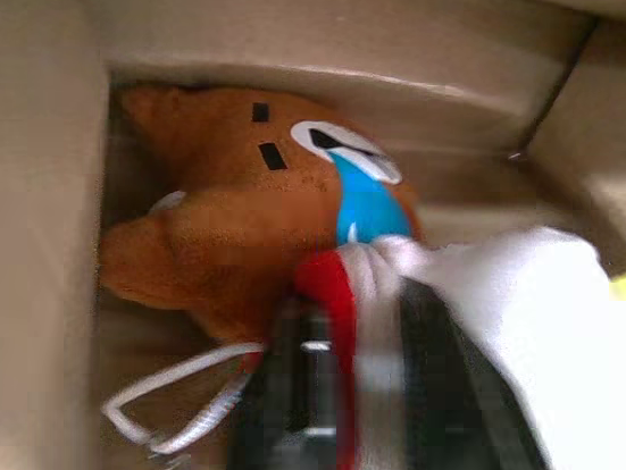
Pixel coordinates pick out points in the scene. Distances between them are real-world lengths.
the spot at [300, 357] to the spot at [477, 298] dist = 4 centimetres
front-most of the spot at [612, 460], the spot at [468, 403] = The spot at [468, 403]
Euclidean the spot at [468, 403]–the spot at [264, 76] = 17 centimetres
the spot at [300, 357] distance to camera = 8 centimetres
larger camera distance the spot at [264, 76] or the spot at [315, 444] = The spot at [264, 76]
